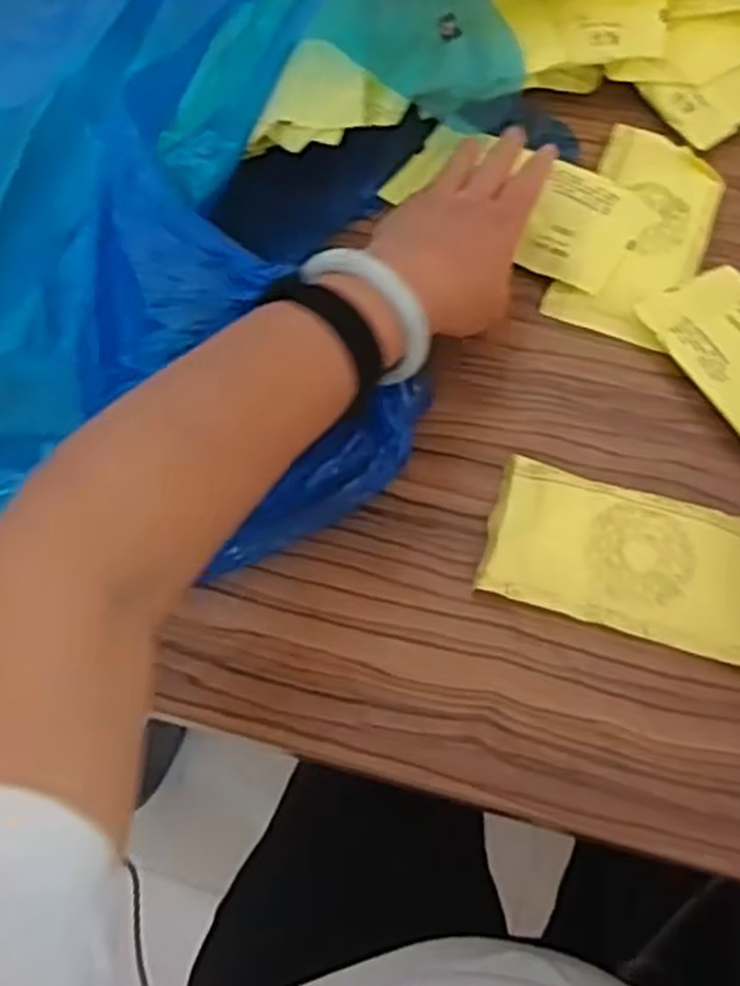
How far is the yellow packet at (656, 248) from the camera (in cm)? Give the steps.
Endpoints: (677, 144), (598, 334)
Actual size ≈ 13.7 cm
Apparent size = √((677 - 598)² + (334 - 144)²) = 206 px
Focal length ≈ 890 px
Distance from the camera = focal length · actual size / apparent size = 890 · 13.7 / 206 = 59.2 cm
